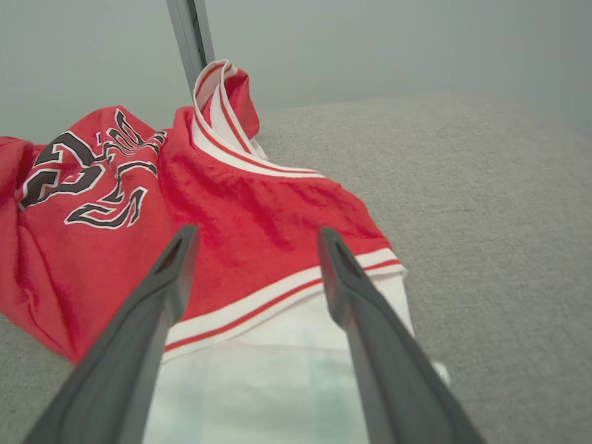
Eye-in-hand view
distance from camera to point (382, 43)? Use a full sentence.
In camera coordinates, point (382, 43) has a depth of 57.8 centimetres.
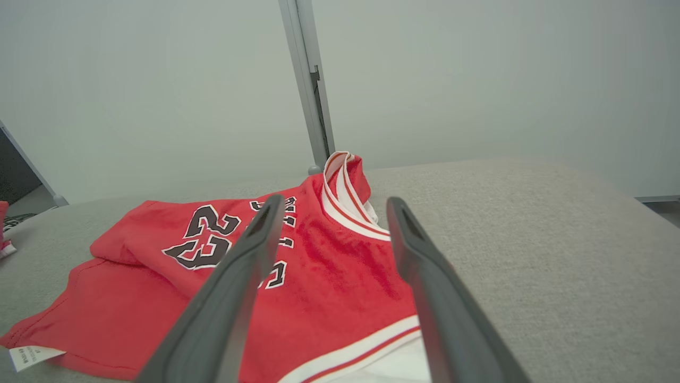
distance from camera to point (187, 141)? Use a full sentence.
In camera coordinates, point (187, 141) has a depth of 73.8 centimetres.
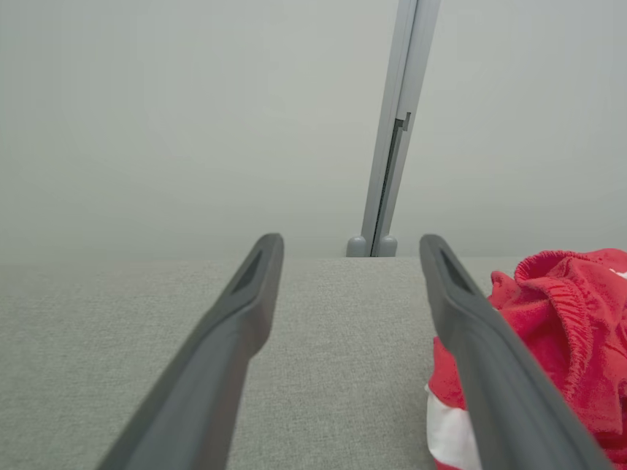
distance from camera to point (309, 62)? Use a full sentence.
In camera coordinates, point (309, 62) has a depth of 57.7 centimetres.
